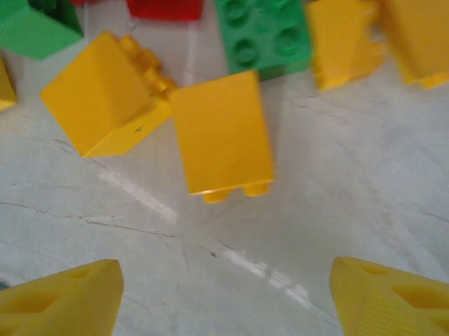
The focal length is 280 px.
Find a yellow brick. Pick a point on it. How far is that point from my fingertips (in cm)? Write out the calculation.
Where the fingertips would meet: at (225, 272), depth: about 9.3 cm
Yellow brick: at (221, 136), depth: about 9.6 cm
Forward = object depth - fingertip depth = 9.6 - 9.3 = 0.3 cm
Right of the fingertips: about -0.1 cm
Down from the fingertips: about -4.6 cm
Distance = sqrt(forward^2 + right^2 + down^2) = sqrt(0.3^2 + (-0.1)^2 + (-4.6)^2) = 4.6 cm
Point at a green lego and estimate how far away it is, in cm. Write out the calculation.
Location: (263, 36)
Edges: (223, 43), (306, 27)
Apparent size = sqrt((306 - 223)^2 + (43 - 27)^2) = 85 px
Physical size: about 3.1 cm
Depth = focal length * physical size / apparent size = 280 * 3.1 / 85 = 10.2 cm
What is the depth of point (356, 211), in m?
0.119
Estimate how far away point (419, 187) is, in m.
0.114
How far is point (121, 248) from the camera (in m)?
0.142
